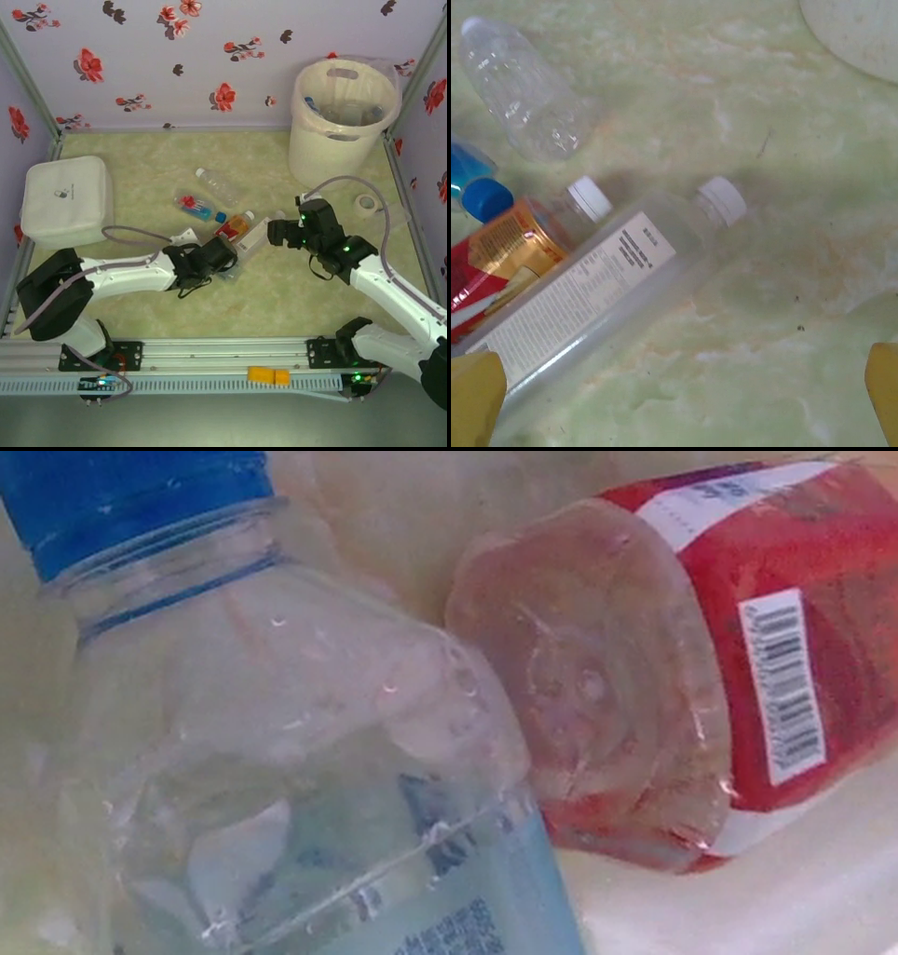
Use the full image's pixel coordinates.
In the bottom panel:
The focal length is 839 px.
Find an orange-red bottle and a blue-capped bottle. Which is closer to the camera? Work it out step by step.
Orange-red bottle: pixel (767, 681), depth ~ 11.1 cm
Blue-capped bottle: pixel (363, 948), depth ~ 8.8 cm
Compare the depths: 8.8 < 11.1
Closer: blue-capped bottle
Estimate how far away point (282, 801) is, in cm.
8.8
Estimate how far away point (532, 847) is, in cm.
10.0
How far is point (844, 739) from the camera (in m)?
0.118
